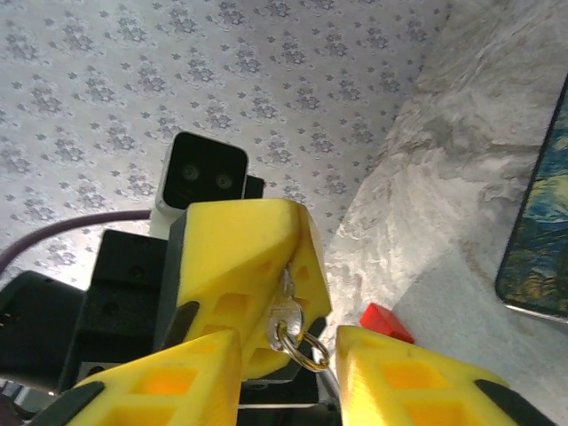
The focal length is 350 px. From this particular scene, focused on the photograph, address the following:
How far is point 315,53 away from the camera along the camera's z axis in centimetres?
65.4

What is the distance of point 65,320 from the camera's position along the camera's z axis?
0.183 m

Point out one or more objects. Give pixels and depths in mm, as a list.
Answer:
- small silvery metal key (286, 318): 102 mm

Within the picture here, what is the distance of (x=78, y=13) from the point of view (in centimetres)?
57.1

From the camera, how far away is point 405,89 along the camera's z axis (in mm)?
700

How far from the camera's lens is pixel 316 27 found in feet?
2.128

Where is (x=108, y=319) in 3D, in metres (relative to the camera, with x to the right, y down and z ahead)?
(-0.069, 0.042, 0.135)

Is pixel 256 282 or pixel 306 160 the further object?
pixel 306 160

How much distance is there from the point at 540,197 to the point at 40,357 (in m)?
0.285

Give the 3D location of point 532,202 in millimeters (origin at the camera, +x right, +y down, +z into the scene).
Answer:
(147, -6, 204)

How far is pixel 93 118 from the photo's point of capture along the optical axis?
0.594 meters

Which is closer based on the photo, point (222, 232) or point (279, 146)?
point (222, 232)

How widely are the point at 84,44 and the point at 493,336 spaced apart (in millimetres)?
704

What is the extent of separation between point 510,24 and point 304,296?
1.768 feet

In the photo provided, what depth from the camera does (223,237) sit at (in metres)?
0.098

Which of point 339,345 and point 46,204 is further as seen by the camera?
point 46,204

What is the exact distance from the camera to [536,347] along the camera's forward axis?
0.247 meters

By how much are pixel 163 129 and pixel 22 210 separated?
27.8cm
